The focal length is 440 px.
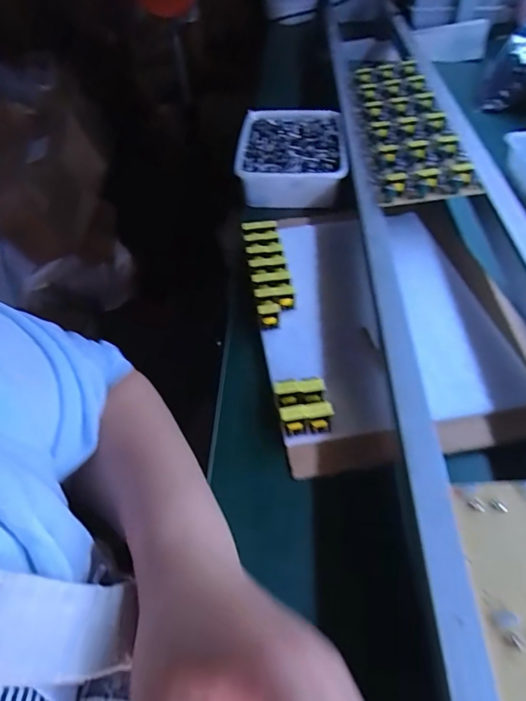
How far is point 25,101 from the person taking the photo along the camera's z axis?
142.3 cm

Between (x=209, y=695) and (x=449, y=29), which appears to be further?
(x=449, y=29)

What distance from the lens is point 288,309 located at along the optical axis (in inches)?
17.47

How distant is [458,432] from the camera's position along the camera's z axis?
1.157 feet

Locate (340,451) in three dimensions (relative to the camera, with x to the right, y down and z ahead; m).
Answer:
(0.062, 0.081, 0.351)

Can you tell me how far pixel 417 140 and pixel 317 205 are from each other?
0.142 m

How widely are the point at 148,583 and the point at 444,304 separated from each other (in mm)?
371

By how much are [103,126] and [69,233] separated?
1.268 ft

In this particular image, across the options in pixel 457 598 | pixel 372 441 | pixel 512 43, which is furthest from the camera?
pixel 512 43

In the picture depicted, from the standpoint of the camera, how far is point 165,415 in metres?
0.300

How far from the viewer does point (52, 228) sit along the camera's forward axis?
146.7cm

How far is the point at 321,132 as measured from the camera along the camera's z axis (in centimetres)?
63.9

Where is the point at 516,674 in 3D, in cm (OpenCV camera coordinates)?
(12.2, 15.6, 21.1)

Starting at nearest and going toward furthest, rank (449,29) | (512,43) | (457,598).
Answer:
1. (457,598)
2. (512,43)
3. (449,29)

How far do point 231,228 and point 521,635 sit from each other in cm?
140.5

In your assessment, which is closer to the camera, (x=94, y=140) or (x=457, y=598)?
(x=457, y=598)

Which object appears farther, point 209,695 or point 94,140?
point 94,140

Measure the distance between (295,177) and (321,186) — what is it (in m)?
0.036

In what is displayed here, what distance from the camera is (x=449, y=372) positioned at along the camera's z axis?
1.253 ft

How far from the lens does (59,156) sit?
5.043 feet

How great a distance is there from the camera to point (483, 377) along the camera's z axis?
1.259 ft

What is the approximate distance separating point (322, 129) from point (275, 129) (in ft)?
0.227

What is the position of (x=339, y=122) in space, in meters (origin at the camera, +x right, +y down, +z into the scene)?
(0.111, -0.334, 0.642)
